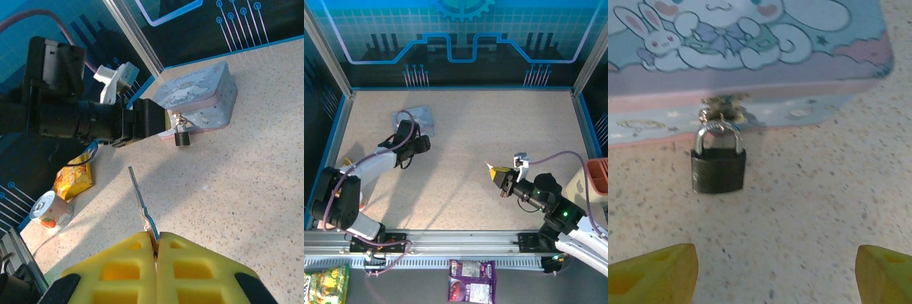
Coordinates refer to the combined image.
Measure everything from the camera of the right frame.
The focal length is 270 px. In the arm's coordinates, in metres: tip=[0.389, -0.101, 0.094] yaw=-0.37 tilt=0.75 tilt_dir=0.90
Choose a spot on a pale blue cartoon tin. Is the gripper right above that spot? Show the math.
Pale blue cartoon tin: at (724, 53)
Where the gripper would land: (742, 243)
Gap right in the picture: about -0.020 m
Gap up in the picture: about 0.083 m
Picture right, in the arm's axes = (cos(yaw), sin(yaw)) = (cos(-0.37), sin(-0.37)) = (0.932, -0.362)
Picture up, in the arm's axes = (-sin(yaw), cos(yaw)) = (0.362, 0.932)
Move = gap right * picture right + gap up * picture up = -0.020 * (0.932, -0.362) + 0.083 * (0.362, 0.932) = (0.011, 0.085) m
New position = tip + move = (0.389, -0.101) + (0.011, 0.085) = (0.400, -0.016) m
Distance to move = sqrt(0.011^2 + 0.085^2) = 0.086 m
Lined up (within 0.02 m)? 0.086 >= 0.02, so no
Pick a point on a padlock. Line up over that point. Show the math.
Padlock: at (717, 166)
Where the gripper would land: (742, 243)
Gap right in the picture: about -0.019 m
Gap up in the picture: about 0.045 m
Picture right, in the arm's axes = (cos(yaw), sin(yaw)) = (cos(-0.37), sin(-0.37)) = (0.932, -0.362)
Picture up, in the arm's axes = (-sin(yaw), cos(yaw)) = (0.362, 0.932)
Move = gap right * picture right + gap up * picture up = -0.019 * (0.932, -0.362) + 0.045 * (0.362, 0.932) = (-0.001, 0.049) m
New position = tip + move = (0.389, -0.101) + (-0.001, 0.049) = (0.388, -0.052) m
Distance to move = sqrt((-0.001)^2 + 0.049^2) = 0.049 m
Lined up to begin with (within 0.02 m)? 0.049 >= 0.02, so no
